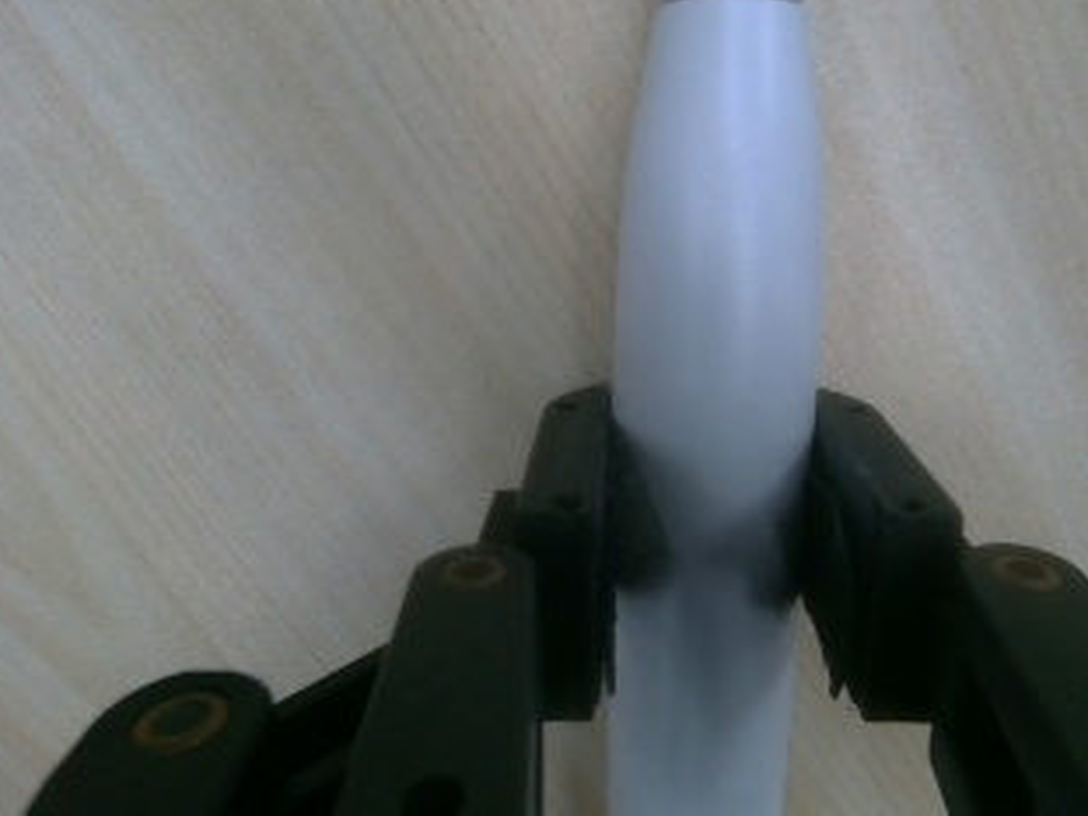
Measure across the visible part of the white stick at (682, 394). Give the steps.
Actual size ≈ 2.3 cm
Endpoints: (613, 391), (812, 400)
Size in pixels = sqrt((812 - 613)^2 + (400 - 391)^2) = 199 px
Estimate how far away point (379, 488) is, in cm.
11.6
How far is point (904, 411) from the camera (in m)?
0.12
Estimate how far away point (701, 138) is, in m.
0.08
